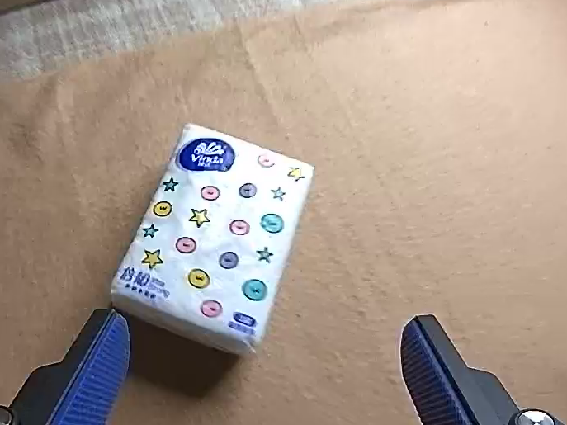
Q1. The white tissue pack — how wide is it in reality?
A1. That'd be about 2.1in.

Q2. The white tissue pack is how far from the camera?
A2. It's 6.8in away.

